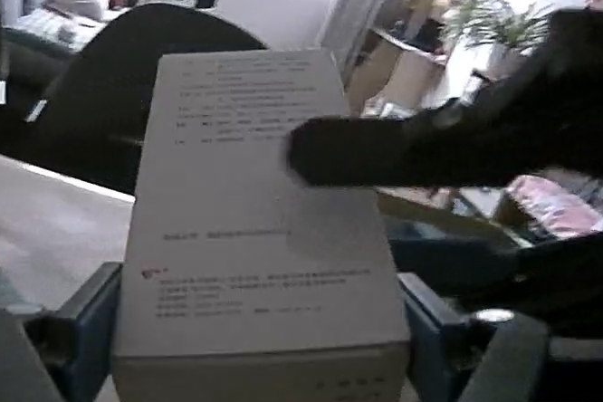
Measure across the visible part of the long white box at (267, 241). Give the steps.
Real size ≈ 5.7 cm
Edges: (127, 245), (386, 238)
Size in the image = √((386 - 127)² + (245 - 238)²) = 259 px
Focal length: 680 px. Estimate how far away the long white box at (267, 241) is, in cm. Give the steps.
Distance from the camera = focal length × real size / size in the image = 680 × 5.7 / 259 = 15.0 cm
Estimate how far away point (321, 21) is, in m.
4.866
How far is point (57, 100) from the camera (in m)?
0.989
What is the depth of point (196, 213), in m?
0.152
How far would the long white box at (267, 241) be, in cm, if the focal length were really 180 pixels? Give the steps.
Distance from the camera = focal length × real size / size in the image = 180 × 5.7 / 259 = 4.0 cm
